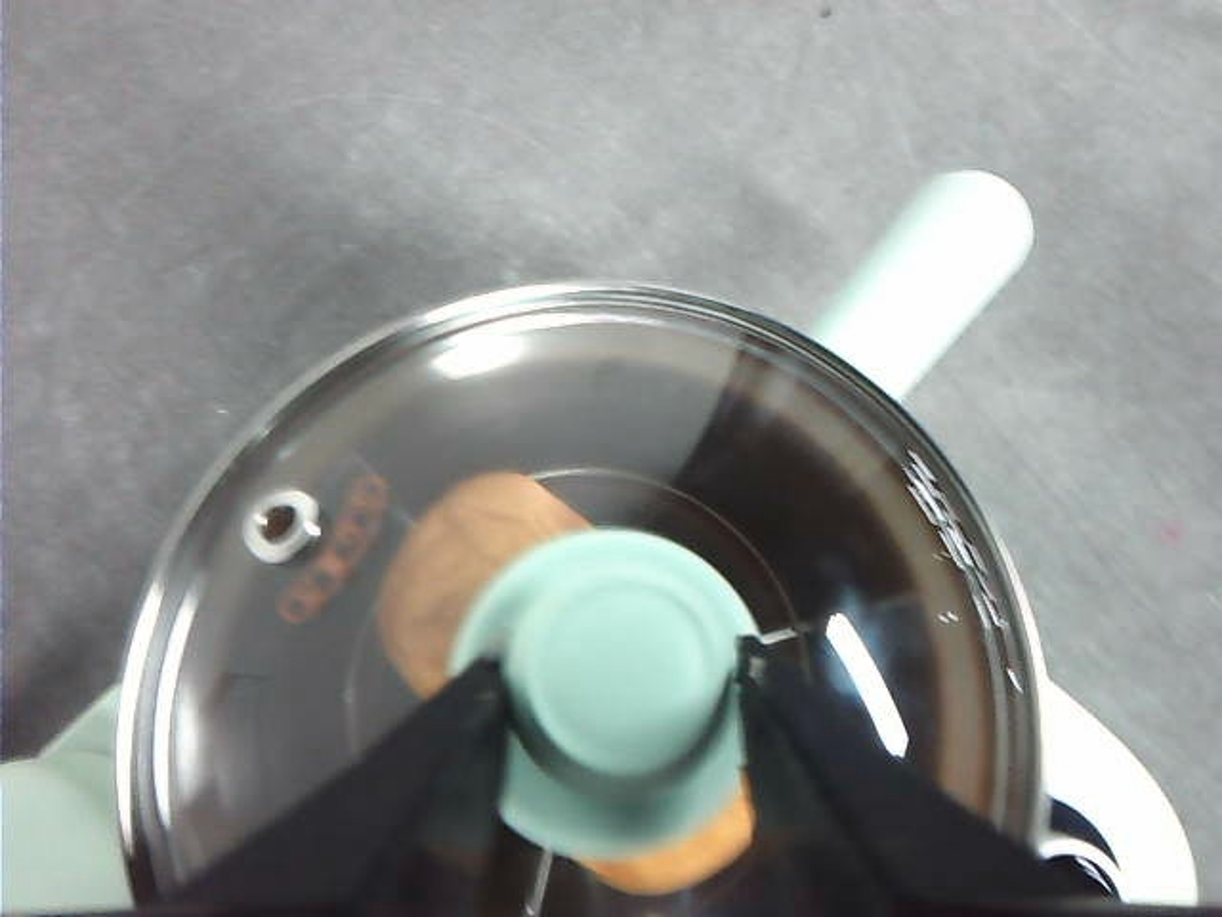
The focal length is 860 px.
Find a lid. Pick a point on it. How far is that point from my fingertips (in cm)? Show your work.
Where the fingertips would meet: at (632, 667), depth ≈ 12.3 cm
Lid: at (655, 463), depth ≈ 18.1 cm
Forward = object depth - fingertip depth = 18.1 - 12.3 = 5.8 cm
Right of the fingertips ≈ 0.5 cm
Down from the fingertips ≈ -2.9 cm
Total distance = √(forward² + right² + down²) = √(5.8² + 0.5² + (-2.9)²) = 6.5 cm
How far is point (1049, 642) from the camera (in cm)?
30.6
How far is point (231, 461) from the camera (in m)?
0.158
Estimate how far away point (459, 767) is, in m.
0.094
